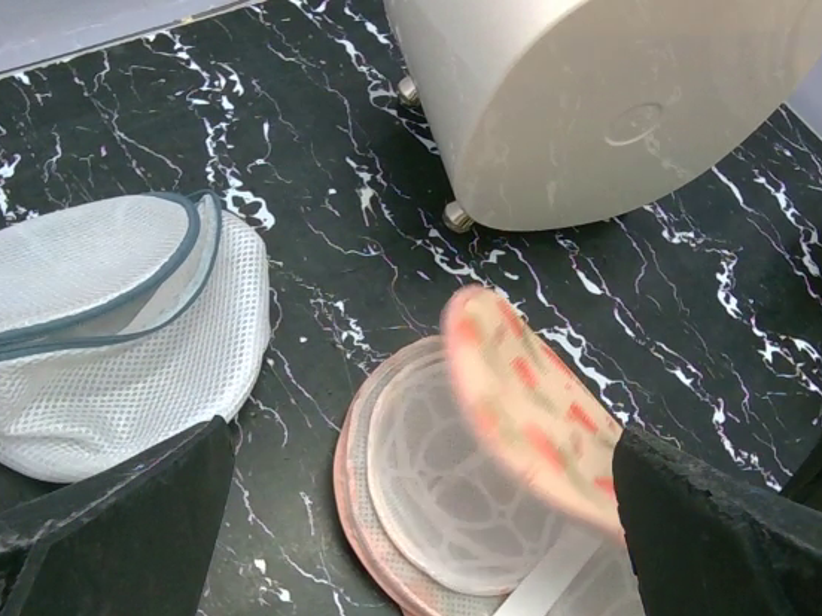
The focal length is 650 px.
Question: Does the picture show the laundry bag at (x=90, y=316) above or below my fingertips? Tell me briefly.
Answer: In the picture, the laundry bag at (x=90, y=316) is above the fingertips.

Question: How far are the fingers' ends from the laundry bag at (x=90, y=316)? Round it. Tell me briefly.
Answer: roughly 0.23 metres

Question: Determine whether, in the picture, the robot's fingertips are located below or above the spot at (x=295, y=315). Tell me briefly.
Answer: In the picture, the robot's fingertips are below the spot at (x=295, y=315).

